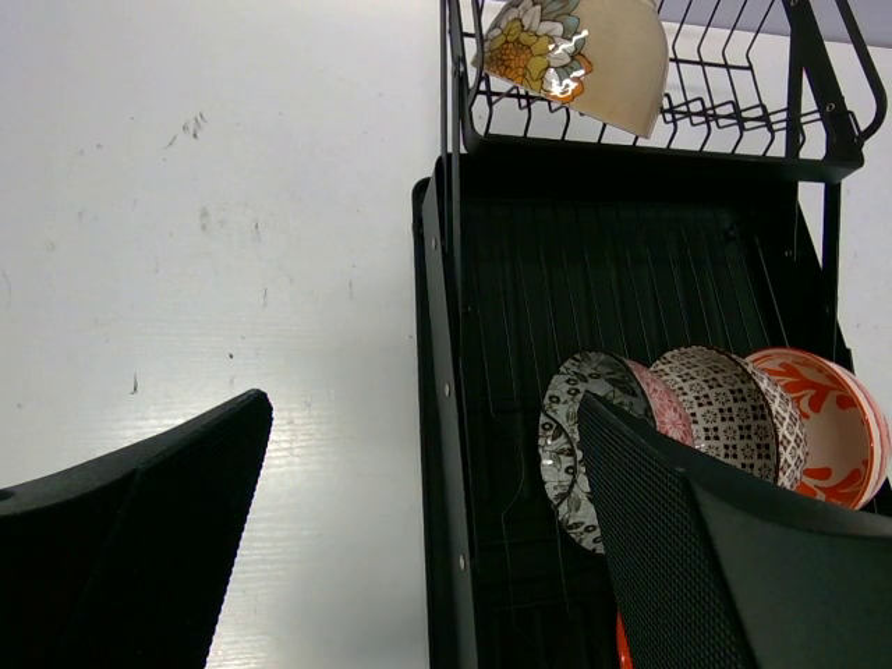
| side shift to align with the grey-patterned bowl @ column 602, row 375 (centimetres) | right 10.5 |
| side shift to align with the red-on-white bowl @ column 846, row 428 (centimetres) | right 26.7 |
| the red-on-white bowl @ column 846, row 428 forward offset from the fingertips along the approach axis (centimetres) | 10.0 |
